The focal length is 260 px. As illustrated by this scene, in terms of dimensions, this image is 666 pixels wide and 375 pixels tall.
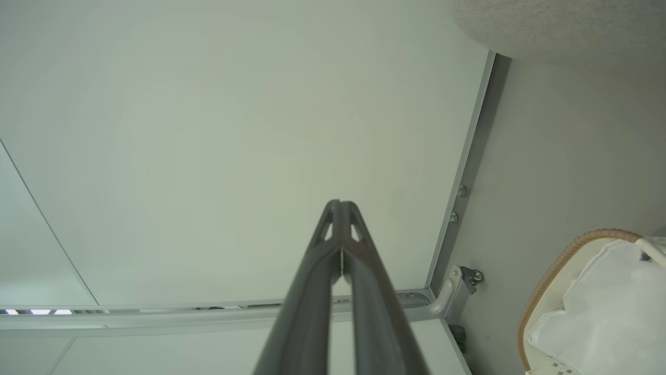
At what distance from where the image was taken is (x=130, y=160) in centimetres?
61.4

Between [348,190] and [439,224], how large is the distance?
0.333 metres

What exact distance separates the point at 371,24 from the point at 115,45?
20.96 inches

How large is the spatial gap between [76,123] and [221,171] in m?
0.333

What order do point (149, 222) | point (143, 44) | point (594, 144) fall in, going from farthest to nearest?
point (149, 222) > point (143, 44) > point (594, 144)

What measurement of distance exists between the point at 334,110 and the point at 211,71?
28.4 cm

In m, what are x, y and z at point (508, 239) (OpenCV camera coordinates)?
(0.448, 0.133, 0.643)

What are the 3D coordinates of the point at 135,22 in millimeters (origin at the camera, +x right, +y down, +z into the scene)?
(-393, -327, 487)

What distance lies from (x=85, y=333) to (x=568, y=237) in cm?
127.5

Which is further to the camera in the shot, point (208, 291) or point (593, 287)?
point (208, 291)

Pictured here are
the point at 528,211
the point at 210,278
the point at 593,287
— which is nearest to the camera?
the point at 593,287

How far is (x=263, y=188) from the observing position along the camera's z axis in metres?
0.696

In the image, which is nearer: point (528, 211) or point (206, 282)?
point (528, 211)

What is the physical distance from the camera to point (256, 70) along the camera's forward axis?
1.856 ft

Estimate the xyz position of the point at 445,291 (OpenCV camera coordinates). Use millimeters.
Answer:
(348, 324, 787)

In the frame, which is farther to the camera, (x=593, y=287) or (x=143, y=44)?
(x=143, y=44)

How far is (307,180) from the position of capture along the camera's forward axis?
70.2 cm

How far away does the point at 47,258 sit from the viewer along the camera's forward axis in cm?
71.2

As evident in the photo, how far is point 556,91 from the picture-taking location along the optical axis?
497 mm

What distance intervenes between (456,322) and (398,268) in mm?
264

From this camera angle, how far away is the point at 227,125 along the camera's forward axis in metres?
0.607

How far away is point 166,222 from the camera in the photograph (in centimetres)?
70.5

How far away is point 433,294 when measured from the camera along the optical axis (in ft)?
3.086
